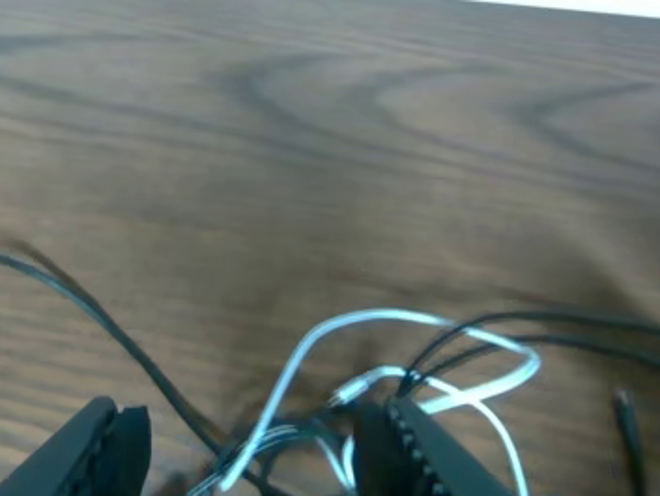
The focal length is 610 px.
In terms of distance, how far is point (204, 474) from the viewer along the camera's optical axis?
1.010 feet

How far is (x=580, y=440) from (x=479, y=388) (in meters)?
0.056

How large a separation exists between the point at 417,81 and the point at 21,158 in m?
0.272

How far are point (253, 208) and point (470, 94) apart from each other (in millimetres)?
174

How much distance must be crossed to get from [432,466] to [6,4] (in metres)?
0.470

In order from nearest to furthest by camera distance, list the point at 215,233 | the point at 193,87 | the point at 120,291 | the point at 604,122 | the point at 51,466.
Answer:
the point at 51,466, the point at 120,291, the point at 215,233, the point at 193,87, the point at 604,122

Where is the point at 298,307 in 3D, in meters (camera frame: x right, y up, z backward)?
(-0.019, -0.034, -0.350)

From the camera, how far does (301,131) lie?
1.310ft

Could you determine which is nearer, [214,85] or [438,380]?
[438,380]

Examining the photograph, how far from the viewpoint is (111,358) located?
0.324 metres

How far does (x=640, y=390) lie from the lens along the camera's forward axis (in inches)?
14.04

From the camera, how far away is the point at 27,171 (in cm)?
36.3

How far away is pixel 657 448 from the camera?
34.5 centimetres

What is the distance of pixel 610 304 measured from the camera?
14.81 inches

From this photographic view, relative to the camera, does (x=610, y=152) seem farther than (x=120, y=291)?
Yes

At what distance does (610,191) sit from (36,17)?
413mm

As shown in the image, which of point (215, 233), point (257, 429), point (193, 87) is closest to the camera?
point (257, 429)

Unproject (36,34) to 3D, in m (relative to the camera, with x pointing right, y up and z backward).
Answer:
(-0.211, 0.153, -0.407)

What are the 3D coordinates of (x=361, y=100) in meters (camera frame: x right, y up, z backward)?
(0.020, 0.101, -0.416)

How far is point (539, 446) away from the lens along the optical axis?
1.104 feet

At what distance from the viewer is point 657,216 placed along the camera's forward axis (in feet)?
1.328

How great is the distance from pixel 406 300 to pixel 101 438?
29.1cm
